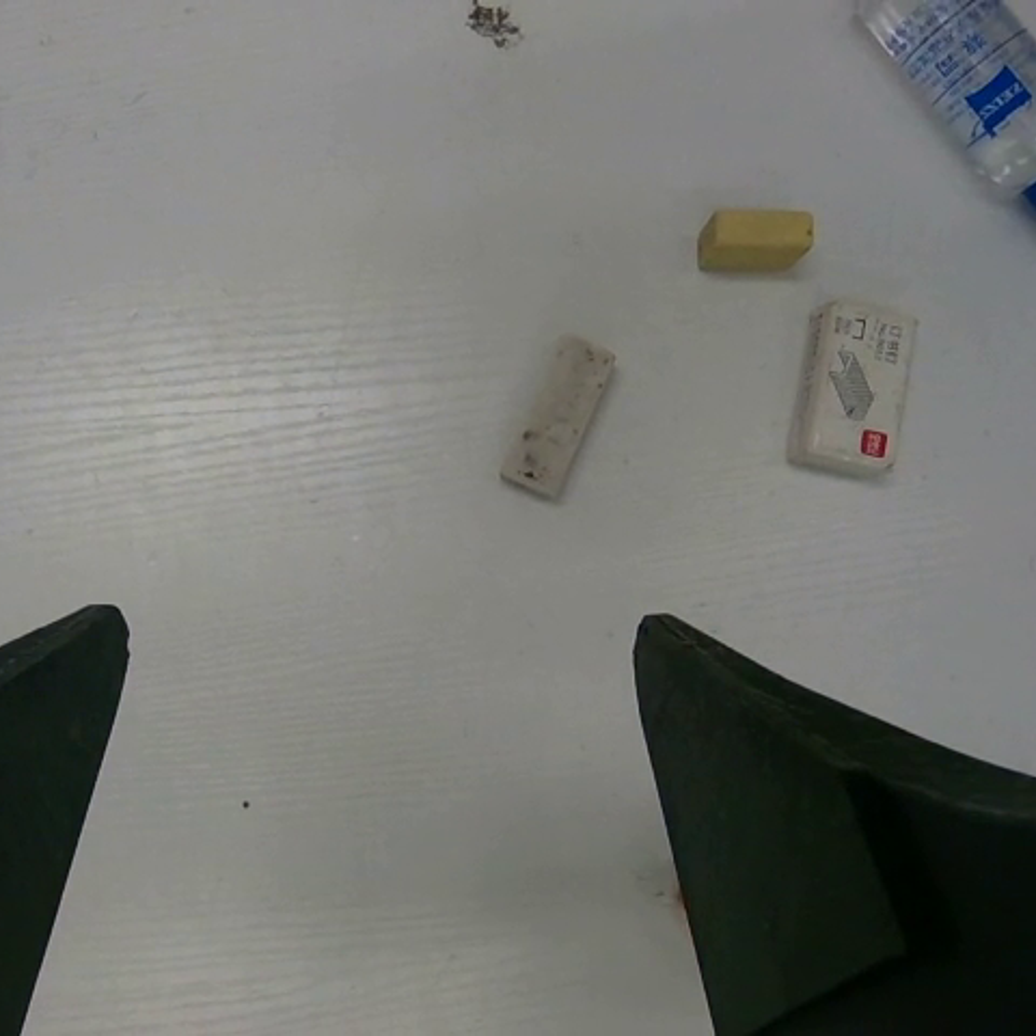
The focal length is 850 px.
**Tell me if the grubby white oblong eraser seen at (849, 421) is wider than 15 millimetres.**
Yes.

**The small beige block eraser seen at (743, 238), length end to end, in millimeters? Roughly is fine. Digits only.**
35

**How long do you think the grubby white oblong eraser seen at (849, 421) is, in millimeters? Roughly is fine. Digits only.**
57

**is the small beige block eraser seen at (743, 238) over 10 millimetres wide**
Yes.

